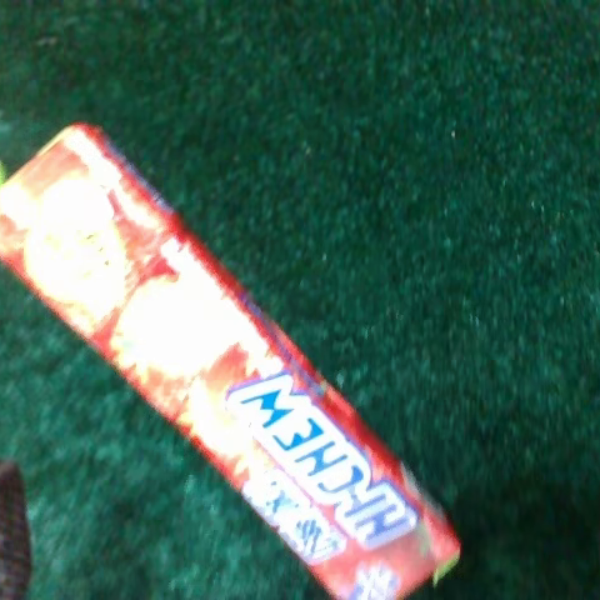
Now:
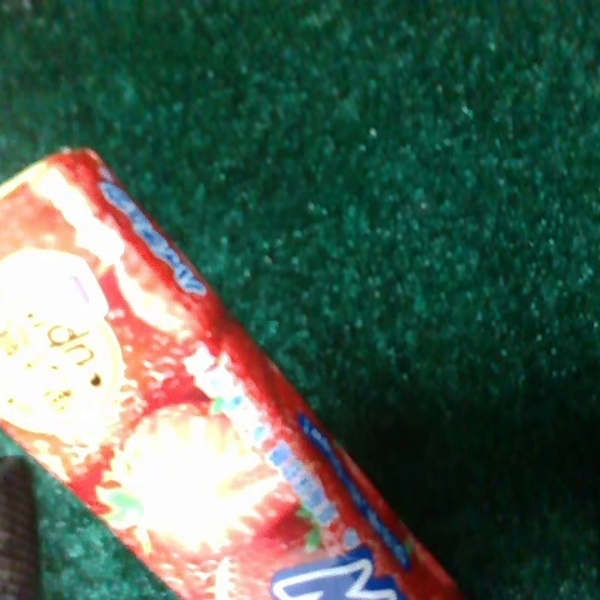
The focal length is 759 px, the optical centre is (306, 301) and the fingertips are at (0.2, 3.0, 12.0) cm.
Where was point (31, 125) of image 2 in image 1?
[57, 116]
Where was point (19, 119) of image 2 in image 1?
[49, 113]
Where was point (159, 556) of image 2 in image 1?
[152, 387]
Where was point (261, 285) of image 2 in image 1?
[211, 212]
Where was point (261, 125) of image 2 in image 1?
[201, 106]
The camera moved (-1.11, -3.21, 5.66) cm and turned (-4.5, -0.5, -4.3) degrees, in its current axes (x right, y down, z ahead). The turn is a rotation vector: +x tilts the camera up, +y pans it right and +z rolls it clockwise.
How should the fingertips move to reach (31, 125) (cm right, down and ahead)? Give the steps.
Same point in image 1: (57, 116)
Lens distortion: small
Without the rotation = (57, 116) rotated by (4.5, 0.5, 4.3) degrees = (76, 34)
Disparity in y = 34 - 125 = -91 px
Pixels from centre = 34 - 301 = -267 px
Depth = (focal length × move down - pixels from centre × move ahead) / disparity = (759 × (-3.21) - (-267) × 5.66) / (-91) = (-2436.39 - (-1511.22)) / (-91) = -925.17 / (-91) = 10.2 cm
Right of the camera = (x - centre x) × depth / focal length = (31 - 306) × 10.2 / 759 = -3.7 cm
Down from the camera = (y - centre y) × depth / focal length = (125 - 301) × 10.2 / 759 = -2.4 cm
From the fingertips = (right, down, depth) - fingertips = (-3.7, -2.4, 10.2) - (0.2, 3.0, 12.0) = (-3.9, -5.4, -1.8) cm
Between the fingers? no
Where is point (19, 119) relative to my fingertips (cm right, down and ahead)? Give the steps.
Same point in image 1: (49, 113)
Lens distortion: small
Without the rotation = (49, 113) rotated by (4.5, 0.5, 4.3) degrees = (68, 30)
Disparity in y = 30 - 119 = -89 px
Pixels from centre = 30 - 301 = -271 px
Depth = (focal length × move down - pixels from centre × move ahead) / disparity = (759 × (-3.21) - (-271) × 5.66) / (-89) = (-2436.39 - (-1533.86)) / (-89) = -902.53 / (-89) = 10.1 cm
Right of the camera = (x - centre x) × depth / focal length = (19 - 306) × 10.1 / 759 = -3.8 cm
Down from the camera = (y - centre y) × depth / focal length = (119 - 301) × 10.1 / 759 = -2.4 cm
From the fingertips = (right, down, depth) - fingertips = (-3.8, -2.4, 10.1) - (0.2, 3.0, 12.0) = (-4.0, -5.4, -1.9) cm
Between the fingers? no
